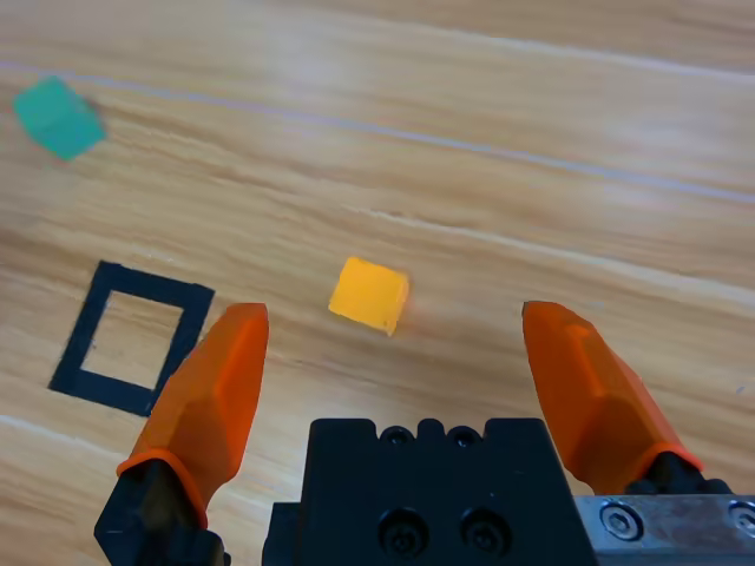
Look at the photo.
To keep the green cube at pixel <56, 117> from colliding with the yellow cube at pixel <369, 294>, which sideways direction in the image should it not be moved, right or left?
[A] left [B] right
B
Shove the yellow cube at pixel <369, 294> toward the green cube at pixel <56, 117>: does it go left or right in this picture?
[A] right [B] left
B
